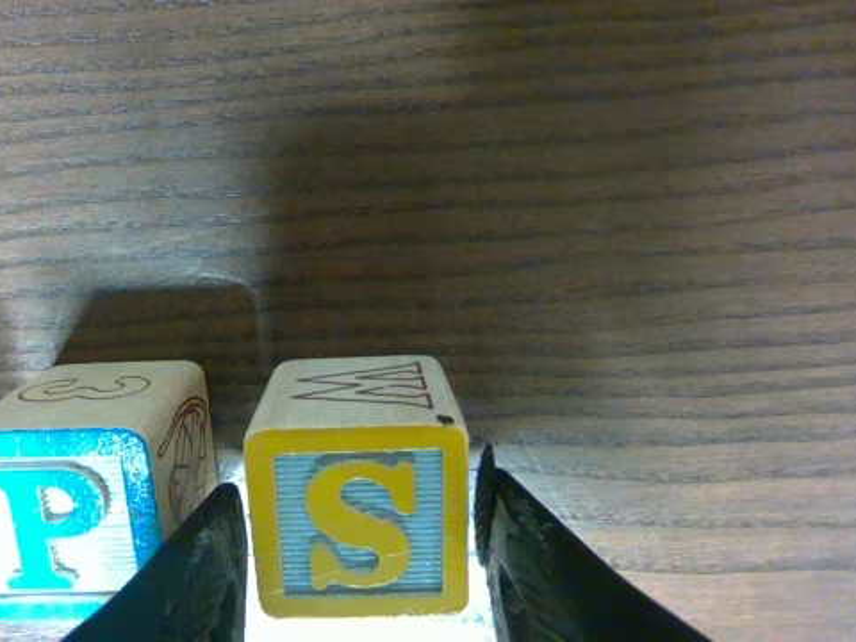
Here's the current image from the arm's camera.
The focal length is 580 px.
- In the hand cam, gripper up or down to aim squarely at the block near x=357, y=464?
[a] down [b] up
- b
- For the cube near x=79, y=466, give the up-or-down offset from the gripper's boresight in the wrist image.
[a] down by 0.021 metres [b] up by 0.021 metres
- b
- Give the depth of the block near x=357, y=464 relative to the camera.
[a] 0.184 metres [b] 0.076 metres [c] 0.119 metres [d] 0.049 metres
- b
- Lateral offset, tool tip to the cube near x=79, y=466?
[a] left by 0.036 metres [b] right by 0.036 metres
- a
